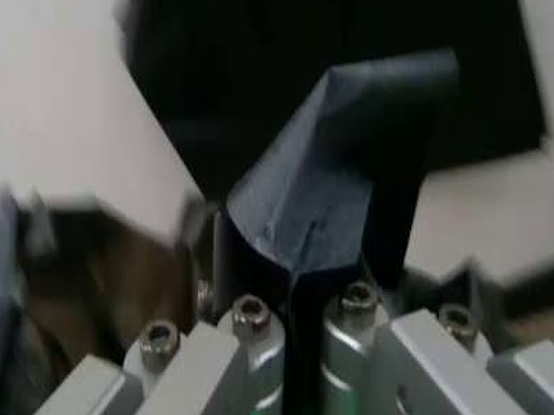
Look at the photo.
how far away is the spot at (544, 6) from the camera in this shot
A rough figure will do.
Answer: about 0.40 m
What's the camera depth reading for the spot at (535, 67)? A rough figure will do.
Answer: about 0.37 m
Let me know the depth of the spot at (141, 4). A rough figure will do.
Answer: about 0.36 m
Can you see whether the spot at (213, 177) or the spot at (515, 64) is farther from the camera?
Answer: the spot at (213, 177)
How far off is the spot at (540, 271) from whoever took this picture? A rough figure will do.
Answer: about 0.52 m
The spot at (344, 33) — depth? A rough figure will do.
Answer: about 0.37 m
If you stretched a string from the spot at (141, 4) straight to the spot at (213, 177), how long would it be? A rough figure will do.
Answer: about 0.13 m
